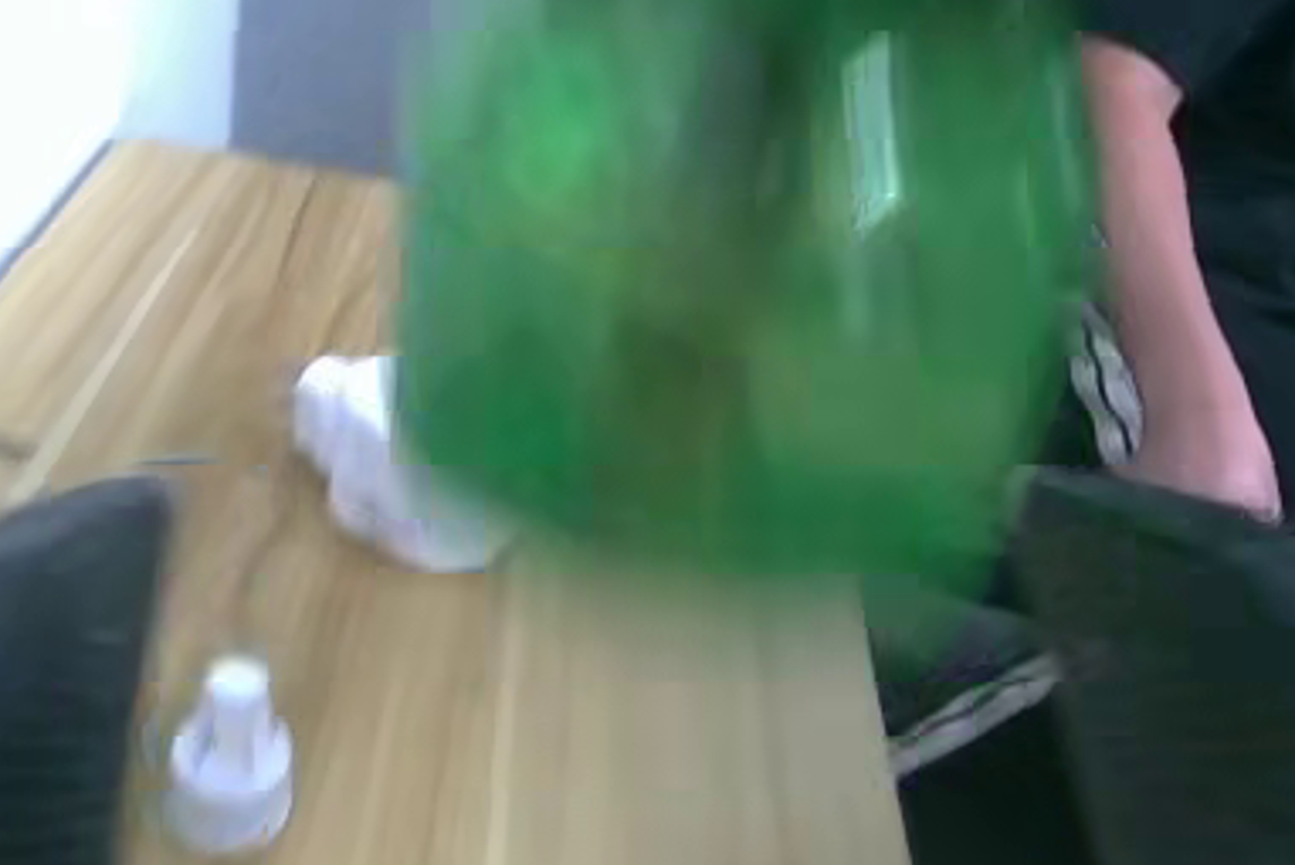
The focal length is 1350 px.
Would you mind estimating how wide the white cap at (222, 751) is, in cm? 2.7cm
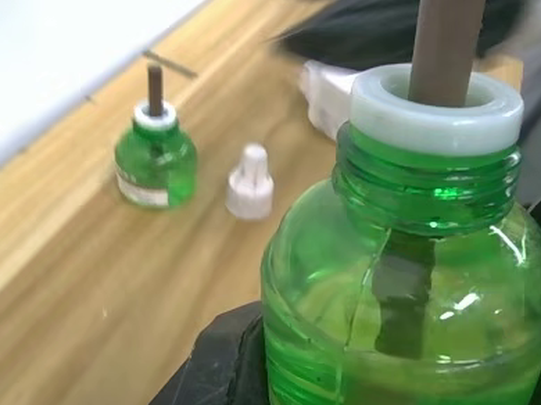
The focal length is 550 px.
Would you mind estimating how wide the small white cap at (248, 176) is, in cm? 2.5cm
